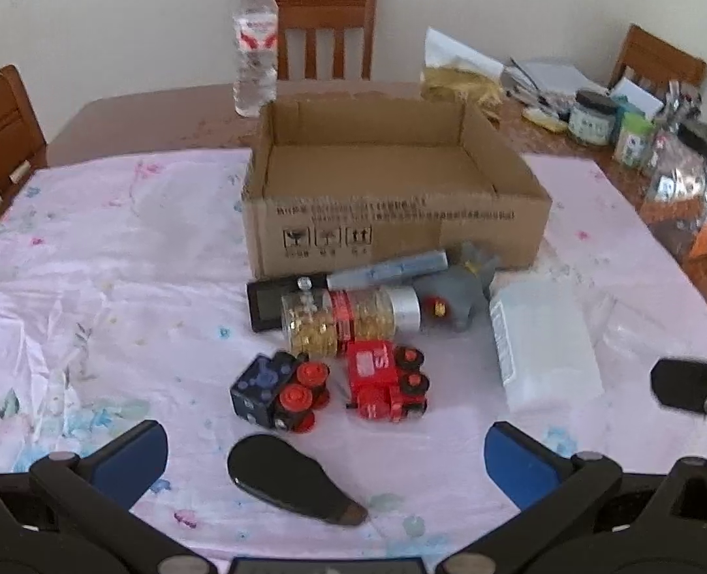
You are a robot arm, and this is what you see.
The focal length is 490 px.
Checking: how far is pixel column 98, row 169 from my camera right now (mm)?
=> 530 mm, roughly.
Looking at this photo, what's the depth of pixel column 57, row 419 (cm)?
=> 27.7 cm.
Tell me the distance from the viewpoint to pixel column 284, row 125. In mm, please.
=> Roughly 550 mm.
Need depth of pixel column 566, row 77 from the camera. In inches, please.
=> Pixel column 566, row 77 sits about 51.8 in away.
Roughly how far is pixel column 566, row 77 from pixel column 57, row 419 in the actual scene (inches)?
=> Roughly 60.8 in in a straight line.
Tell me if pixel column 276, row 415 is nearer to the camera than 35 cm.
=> yes
